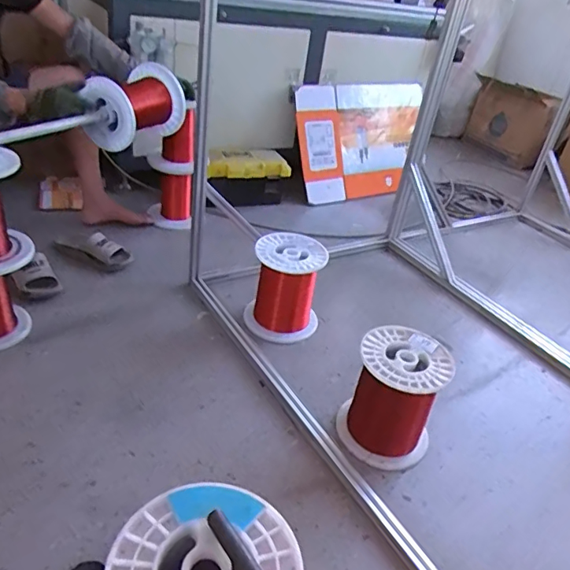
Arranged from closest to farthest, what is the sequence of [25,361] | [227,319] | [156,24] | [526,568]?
[526,568]
[25,361]
[227,319]
[156,24]

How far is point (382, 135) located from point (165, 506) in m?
2.109

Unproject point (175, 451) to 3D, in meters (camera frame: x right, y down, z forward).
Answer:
(-0.227, 0.344, 1.064)

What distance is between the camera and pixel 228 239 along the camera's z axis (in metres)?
1.656

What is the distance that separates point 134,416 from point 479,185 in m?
2.158

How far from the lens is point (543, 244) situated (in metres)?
2.162

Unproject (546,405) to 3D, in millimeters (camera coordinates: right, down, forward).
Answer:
(680, 312, 1339)

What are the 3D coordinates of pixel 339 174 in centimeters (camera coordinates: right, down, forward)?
(23.2, -47.0, 219.0)

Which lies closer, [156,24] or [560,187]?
[156,24]

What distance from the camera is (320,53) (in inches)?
81.34

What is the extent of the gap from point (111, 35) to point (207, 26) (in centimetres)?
70.6

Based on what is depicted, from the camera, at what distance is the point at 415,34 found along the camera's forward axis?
230.6 cm

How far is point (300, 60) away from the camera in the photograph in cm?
202.2

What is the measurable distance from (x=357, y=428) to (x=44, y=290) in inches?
36.03

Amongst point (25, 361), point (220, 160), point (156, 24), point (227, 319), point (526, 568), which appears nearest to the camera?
point (526, 568)

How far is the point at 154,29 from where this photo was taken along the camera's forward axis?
5.366 ft

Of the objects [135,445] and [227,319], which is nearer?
[135,445]

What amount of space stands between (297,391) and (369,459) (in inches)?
9.75

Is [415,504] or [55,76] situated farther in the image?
[55,76]

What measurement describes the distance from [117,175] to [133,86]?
0.568m

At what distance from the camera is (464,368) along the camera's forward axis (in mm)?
1428

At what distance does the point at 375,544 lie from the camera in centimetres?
98.2

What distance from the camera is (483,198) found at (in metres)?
2.417
